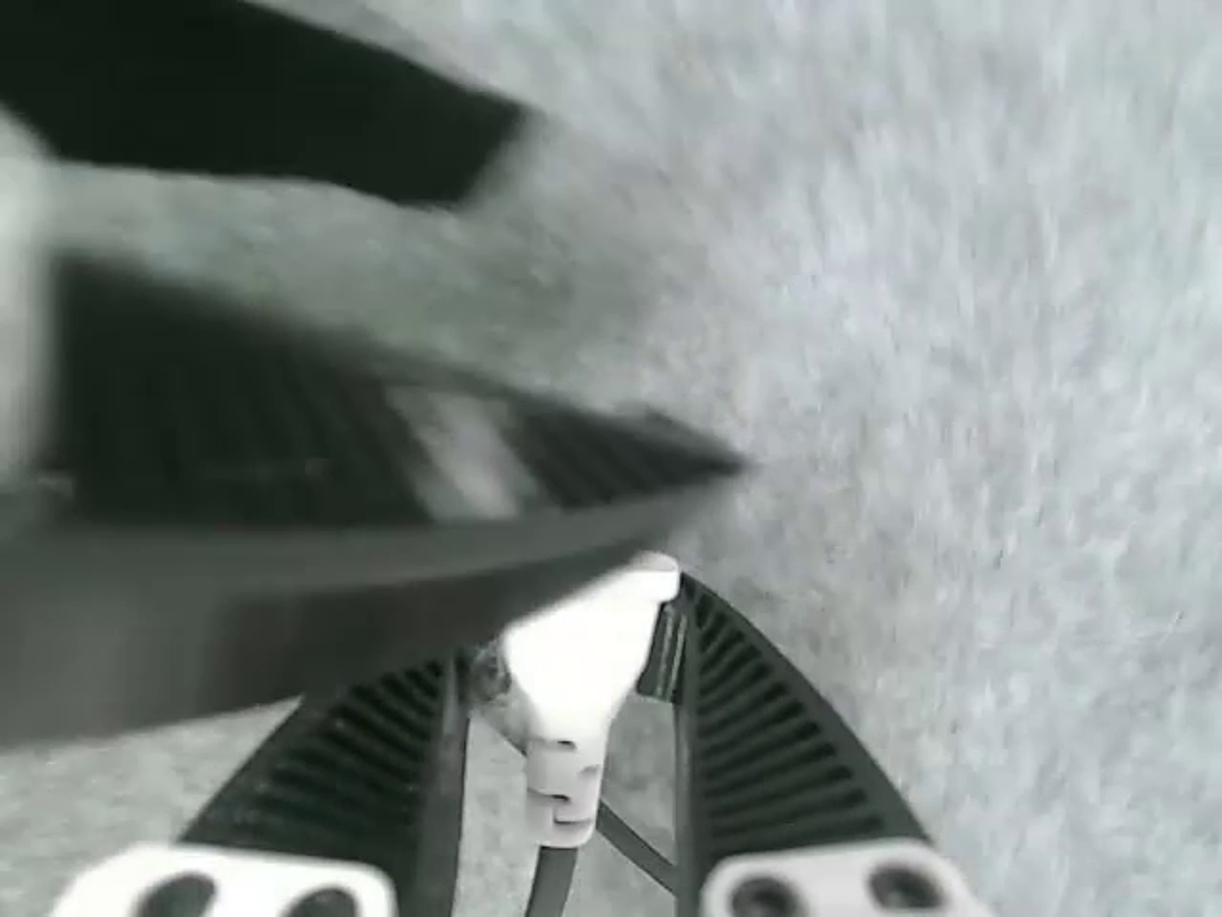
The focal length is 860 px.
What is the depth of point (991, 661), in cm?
22.4
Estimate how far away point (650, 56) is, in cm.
18.8
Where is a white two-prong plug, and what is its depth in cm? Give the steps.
Pixel: (575, 665)
Opposite edges: (506, 666), (620, 706)
Size in the image = √((620 - 506)² + (706 - 666)²) = 121 px
Real size ≈ 1.7 cm
Distance from the camera = focal length × real size / size in the image = 860 × 1.7 / 121 = 12.1 cm
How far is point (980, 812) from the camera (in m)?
0.227
